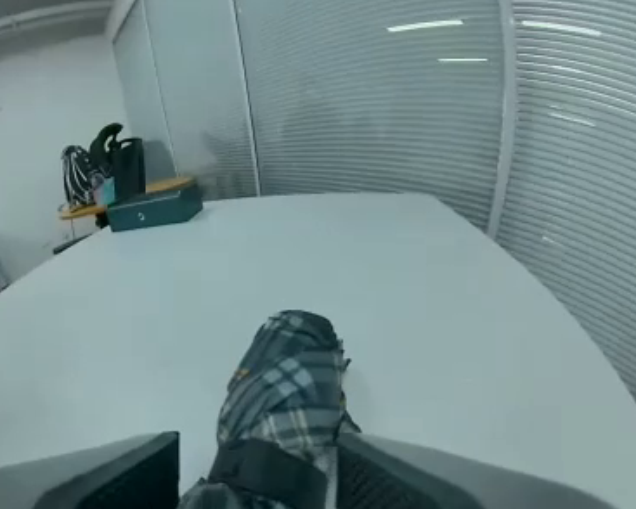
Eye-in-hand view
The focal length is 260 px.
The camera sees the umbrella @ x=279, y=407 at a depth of 10.0 centimetres.
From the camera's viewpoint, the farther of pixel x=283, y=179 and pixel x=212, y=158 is pixel x=212, y=158.
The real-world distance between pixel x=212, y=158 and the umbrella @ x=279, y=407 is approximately 169.5 centimetres.
